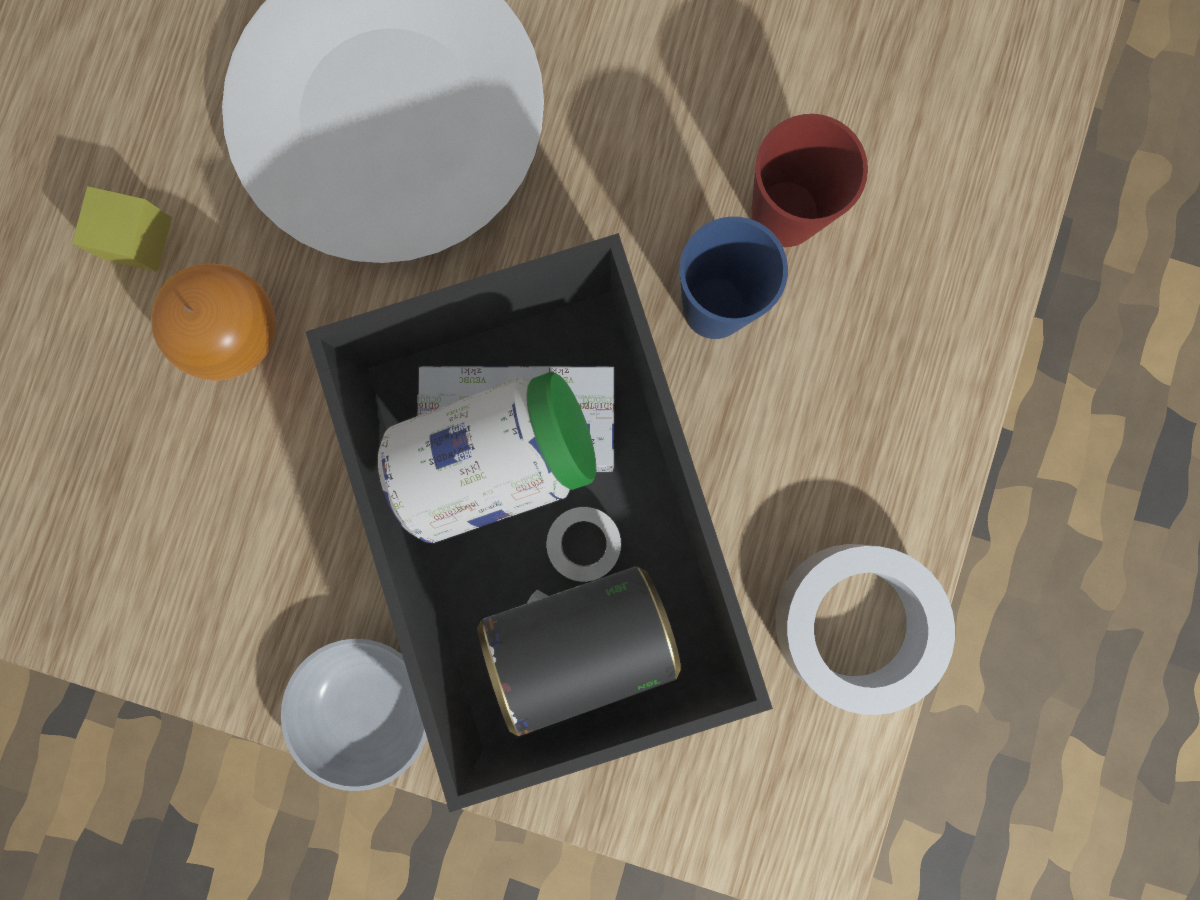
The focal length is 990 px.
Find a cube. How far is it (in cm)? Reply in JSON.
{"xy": [122, 229], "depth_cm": 68.5}
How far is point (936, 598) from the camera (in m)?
0.656
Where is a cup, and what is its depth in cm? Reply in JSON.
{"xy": [730, 275], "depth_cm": 70.3}
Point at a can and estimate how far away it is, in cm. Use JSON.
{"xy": [578, 650], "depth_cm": 57.6}
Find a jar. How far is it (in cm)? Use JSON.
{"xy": [486, 457], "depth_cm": 54.9}
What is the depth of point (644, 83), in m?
0.731
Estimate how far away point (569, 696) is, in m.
0.578
